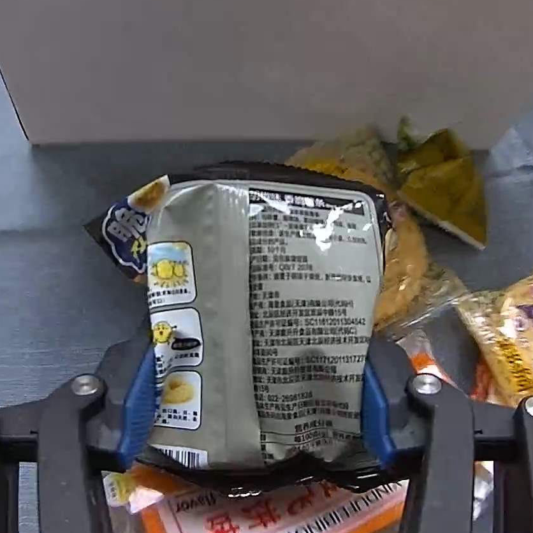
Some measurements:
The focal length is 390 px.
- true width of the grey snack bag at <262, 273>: 5.3cm
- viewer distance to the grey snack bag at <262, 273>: 8.7cm
